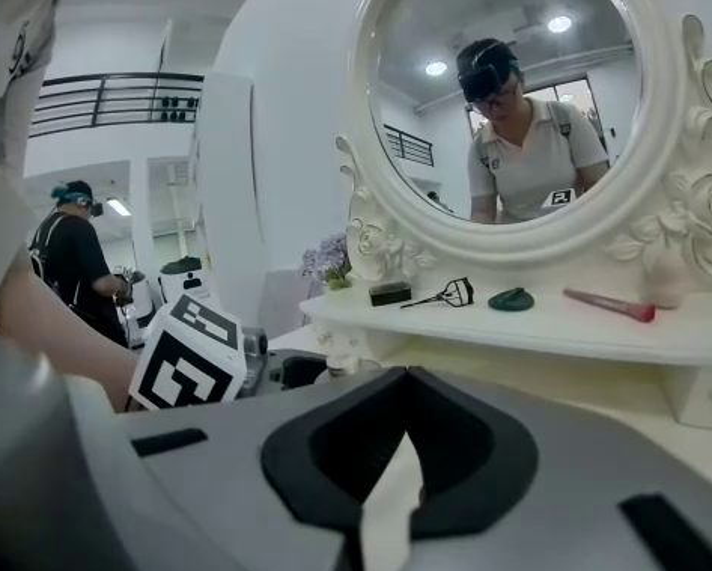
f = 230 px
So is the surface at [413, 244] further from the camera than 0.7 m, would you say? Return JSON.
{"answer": false}
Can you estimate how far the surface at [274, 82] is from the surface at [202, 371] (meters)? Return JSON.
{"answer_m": 1.072}
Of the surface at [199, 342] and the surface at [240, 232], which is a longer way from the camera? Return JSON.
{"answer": "surface at [240, 232]"}
